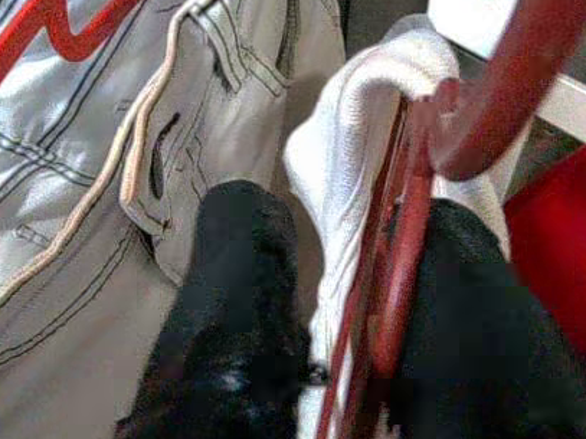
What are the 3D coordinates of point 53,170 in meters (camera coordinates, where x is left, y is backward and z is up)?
(0.135, -0.331, 0.028)

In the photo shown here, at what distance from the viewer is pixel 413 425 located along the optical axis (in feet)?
0.226

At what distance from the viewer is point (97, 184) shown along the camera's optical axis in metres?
0.168

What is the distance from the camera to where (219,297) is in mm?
67

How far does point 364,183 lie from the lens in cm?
14.2

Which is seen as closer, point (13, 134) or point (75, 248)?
point (75, 248)

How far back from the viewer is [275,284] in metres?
0.069

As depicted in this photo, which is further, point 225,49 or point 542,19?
point 225,49

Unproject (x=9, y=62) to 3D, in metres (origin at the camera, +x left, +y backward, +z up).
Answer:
(0.079, -0.160, 0.044)

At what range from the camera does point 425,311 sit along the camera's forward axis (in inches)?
2.83

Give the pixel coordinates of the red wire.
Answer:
[405, 243]

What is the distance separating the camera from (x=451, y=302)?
2.71 inches

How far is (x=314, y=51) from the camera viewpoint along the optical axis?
0.868ft

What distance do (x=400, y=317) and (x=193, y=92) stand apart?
0.477 ft

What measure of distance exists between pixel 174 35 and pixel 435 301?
5.45 inches

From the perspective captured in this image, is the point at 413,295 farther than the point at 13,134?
No

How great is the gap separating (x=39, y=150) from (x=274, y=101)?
159mm
